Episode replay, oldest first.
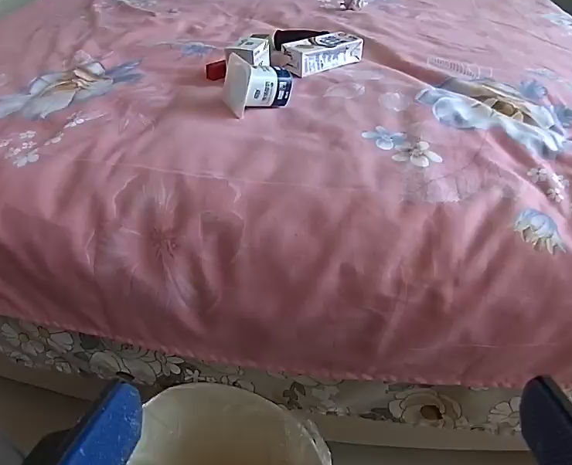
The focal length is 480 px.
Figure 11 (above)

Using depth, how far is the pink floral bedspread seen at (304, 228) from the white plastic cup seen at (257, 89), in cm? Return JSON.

{"estimate_cm": 19.5}

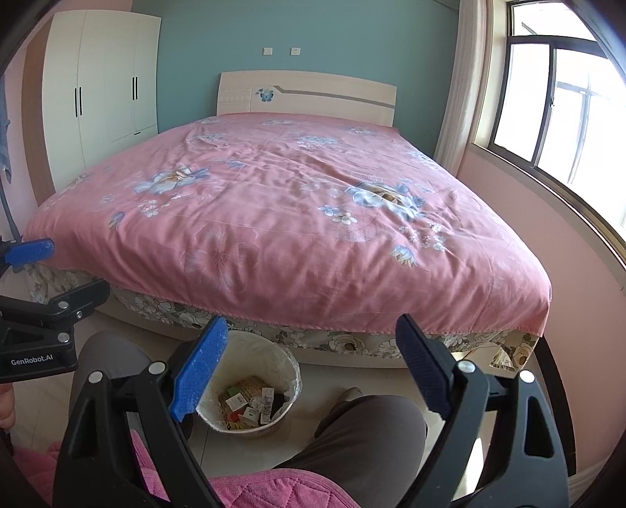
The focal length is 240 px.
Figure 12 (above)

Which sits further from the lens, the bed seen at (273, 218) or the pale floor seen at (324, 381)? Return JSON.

{"estimate": "pale floor"}

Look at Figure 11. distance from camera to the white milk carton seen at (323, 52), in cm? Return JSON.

{"estimate_cm": 62.6}

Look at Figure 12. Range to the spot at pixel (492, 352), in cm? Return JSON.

{"estimate_cm": 63.2}

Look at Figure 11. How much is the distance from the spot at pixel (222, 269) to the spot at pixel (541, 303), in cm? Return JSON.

{"estimate_cm": 27.7}

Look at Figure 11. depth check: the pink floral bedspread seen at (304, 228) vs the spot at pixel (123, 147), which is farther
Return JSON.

{"estimate": "spot at pixel (123, 147)"}

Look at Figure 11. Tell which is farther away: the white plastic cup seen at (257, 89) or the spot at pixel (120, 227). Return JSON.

{"estimate": "white plastic cup seen at (257, 89)"}

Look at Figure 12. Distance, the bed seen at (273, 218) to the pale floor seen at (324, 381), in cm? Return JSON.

{"estimate_cm": 57.9}

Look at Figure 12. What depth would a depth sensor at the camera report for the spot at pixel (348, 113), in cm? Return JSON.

{"estimate_cm": 201.3}

